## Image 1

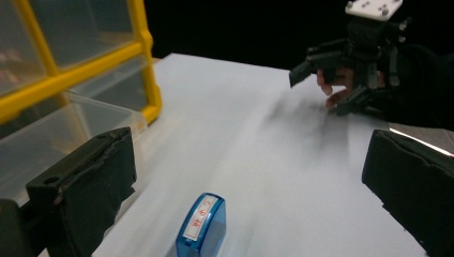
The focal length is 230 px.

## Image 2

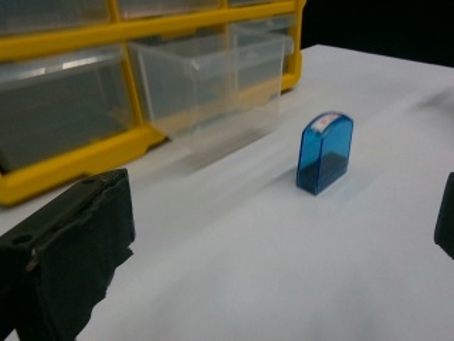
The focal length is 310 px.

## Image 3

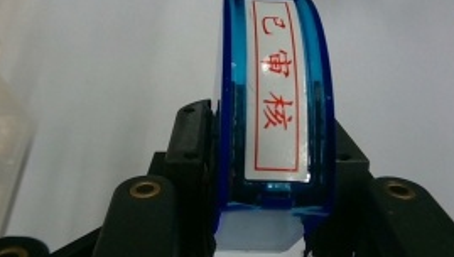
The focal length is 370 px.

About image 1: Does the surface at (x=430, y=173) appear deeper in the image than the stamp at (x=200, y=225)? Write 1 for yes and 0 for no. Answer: 0
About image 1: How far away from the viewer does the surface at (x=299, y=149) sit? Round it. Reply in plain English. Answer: It's roughly 32 centimeters from the lens.
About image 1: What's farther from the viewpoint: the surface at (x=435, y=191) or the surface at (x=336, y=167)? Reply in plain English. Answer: My answer is the surface at (x=336, y=167).
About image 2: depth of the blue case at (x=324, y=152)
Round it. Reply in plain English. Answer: 24 centimeters, roughly.
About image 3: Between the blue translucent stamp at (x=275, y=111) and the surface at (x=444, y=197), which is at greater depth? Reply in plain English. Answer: That's the surface at (x=444, y=197).
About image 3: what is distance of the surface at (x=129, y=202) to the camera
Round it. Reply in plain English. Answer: That's 7 centimeters.
